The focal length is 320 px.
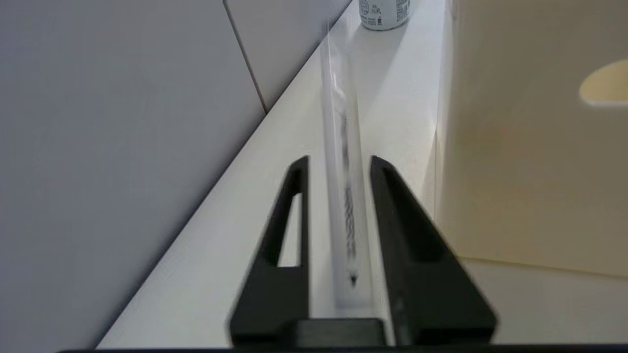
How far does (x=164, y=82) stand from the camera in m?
0.183

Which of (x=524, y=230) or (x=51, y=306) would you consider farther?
(x=51, y=306)

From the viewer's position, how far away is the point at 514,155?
100 mm

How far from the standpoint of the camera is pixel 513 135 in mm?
94

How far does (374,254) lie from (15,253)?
168mm

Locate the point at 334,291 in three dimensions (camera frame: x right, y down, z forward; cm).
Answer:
(0.9, 6.1, 17.5)

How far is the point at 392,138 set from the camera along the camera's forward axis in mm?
224

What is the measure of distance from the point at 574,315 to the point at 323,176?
15.2 cm

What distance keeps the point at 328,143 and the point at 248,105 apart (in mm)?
75

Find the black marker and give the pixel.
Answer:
(344,206)

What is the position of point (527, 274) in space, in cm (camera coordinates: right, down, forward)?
(9.8, 4.4, 14.7)

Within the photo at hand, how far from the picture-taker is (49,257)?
144mm

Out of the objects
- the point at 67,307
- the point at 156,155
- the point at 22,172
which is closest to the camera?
the point at 22,172

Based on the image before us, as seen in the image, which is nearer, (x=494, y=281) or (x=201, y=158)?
(x=494, y=281)

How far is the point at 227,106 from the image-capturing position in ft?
0.768

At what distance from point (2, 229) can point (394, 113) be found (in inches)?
9.03

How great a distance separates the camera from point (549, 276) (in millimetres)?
144

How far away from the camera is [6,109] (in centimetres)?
12.3
